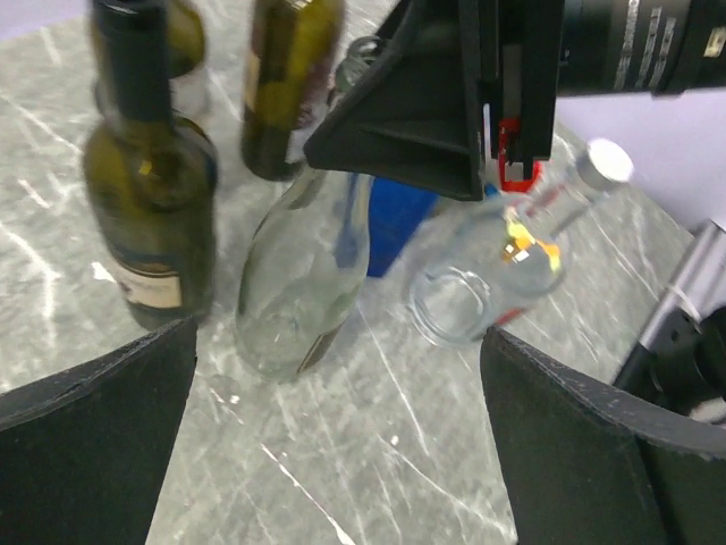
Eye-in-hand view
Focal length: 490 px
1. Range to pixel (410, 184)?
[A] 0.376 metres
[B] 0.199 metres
[B]
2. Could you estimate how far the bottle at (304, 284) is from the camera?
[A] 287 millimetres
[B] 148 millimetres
[A]
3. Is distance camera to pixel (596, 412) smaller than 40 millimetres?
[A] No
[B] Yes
[A]
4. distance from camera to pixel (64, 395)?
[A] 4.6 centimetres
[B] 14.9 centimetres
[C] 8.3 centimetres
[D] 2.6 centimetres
[C]
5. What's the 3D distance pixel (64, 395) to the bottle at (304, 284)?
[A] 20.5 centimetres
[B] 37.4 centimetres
[A]
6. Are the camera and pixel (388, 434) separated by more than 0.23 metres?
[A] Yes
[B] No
[A]
